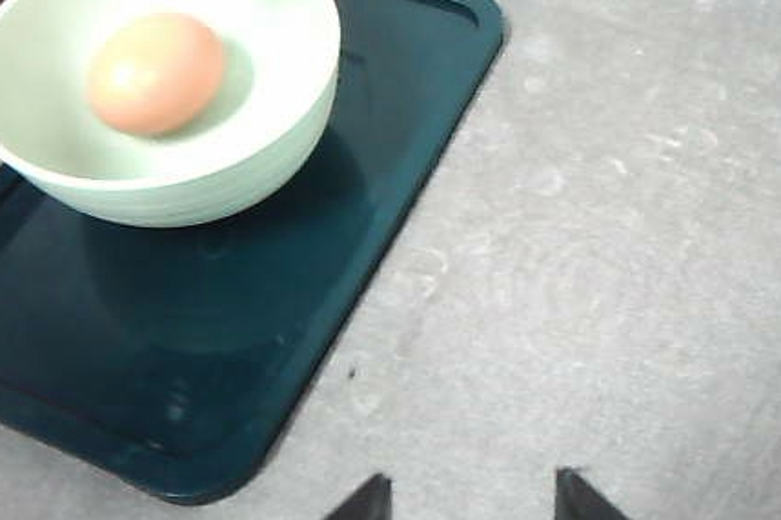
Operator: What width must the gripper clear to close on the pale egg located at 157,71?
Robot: Probably around 5.5 centimeters.
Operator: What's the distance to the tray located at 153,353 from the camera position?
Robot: It's roughly 30.0 centimeters from the lens.
